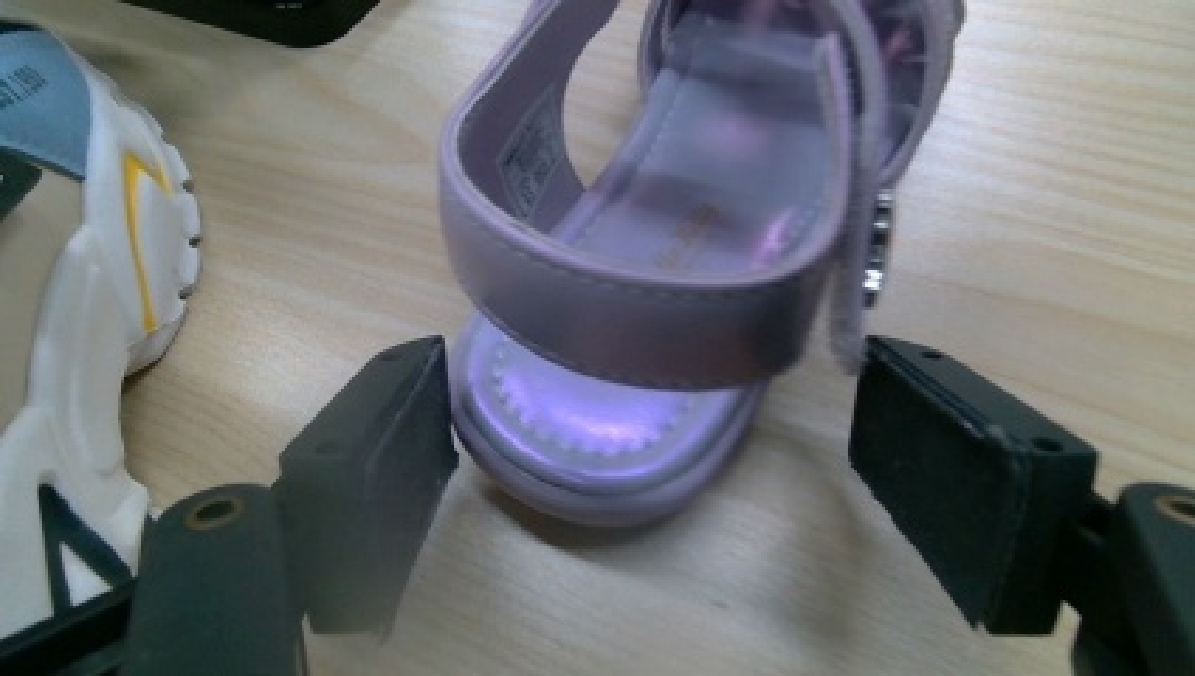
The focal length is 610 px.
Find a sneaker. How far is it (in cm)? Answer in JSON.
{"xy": [97, 204], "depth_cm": 11.6}
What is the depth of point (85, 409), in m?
0.097
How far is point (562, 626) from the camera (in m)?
0.101
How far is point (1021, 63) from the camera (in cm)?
17.5
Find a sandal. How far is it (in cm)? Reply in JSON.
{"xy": [644, 277], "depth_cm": 6.2}
